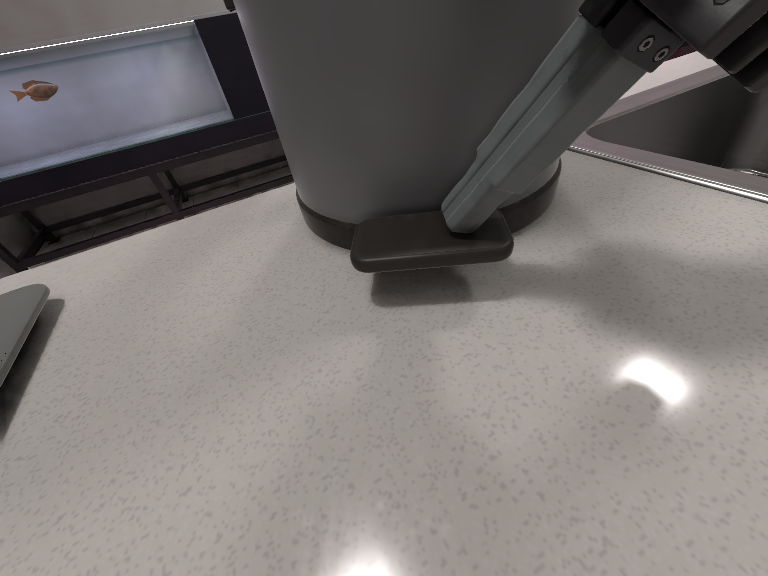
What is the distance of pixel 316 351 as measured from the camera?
0.19 metres

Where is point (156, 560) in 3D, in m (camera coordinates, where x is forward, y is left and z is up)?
(0.122, 0.087, -0.104)

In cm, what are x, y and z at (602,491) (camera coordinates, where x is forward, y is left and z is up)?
(11.8, -8.0, -7.5)

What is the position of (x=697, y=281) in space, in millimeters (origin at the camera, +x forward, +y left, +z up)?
(186, -182, 4)

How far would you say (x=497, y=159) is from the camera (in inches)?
5.96

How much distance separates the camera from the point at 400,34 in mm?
156

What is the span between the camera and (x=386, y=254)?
18.4 cm

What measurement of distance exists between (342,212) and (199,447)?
16.8cm

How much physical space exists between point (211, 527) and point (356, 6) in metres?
0.24

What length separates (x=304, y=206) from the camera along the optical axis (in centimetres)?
27.8

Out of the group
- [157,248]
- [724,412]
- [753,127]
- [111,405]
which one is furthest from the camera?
[753,127]

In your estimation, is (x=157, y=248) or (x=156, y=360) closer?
(x=156, y=360)

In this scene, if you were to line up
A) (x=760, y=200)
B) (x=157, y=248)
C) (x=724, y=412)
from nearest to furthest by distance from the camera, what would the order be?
(x=724, y=412) → (x=760, y=200) → (x=157, y=248)

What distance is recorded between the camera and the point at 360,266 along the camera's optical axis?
185 mm

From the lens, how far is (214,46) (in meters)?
2.01

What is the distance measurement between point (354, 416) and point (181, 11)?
333.9cm

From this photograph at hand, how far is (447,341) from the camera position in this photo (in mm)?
179

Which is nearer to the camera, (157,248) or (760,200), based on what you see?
(760,200)

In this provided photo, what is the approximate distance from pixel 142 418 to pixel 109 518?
0.05 metres

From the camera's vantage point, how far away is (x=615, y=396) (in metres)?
0.14

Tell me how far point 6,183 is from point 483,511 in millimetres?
3005

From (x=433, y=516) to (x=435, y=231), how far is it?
0.14 m

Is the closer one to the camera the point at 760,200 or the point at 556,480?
the point at 556,480
